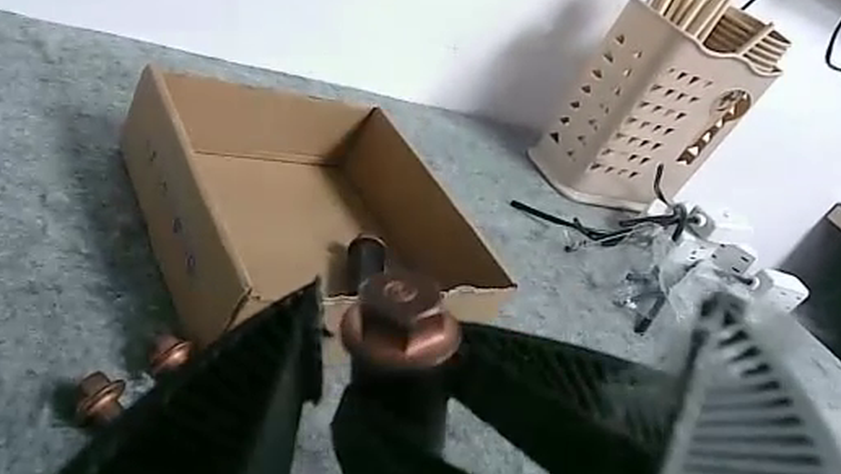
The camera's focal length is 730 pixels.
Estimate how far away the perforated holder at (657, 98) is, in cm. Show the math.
True span ≈ 16.1 cm
Opposite edges: (592, 203), (700, 44)
Span in pixels = √((700 − 592)² + (203 − 44)²) = 192 px
Depth = focal length × true span / span in pixels = 730 × 16.1 / 192 = 61.2 cm
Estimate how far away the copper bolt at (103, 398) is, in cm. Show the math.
True span ≈ 1.3 cm
Opposite edges: (79, 397), (118, 400)
Span in pixels = √((118 − 79)² + (400 − 397)²) = 39 px
Depth = focal length × true span / span in pixels = 730 × 1.3 / 39 = 24.3 cm
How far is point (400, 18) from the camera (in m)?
0.577
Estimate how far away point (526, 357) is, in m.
0.146
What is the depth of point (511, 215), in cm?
54.9
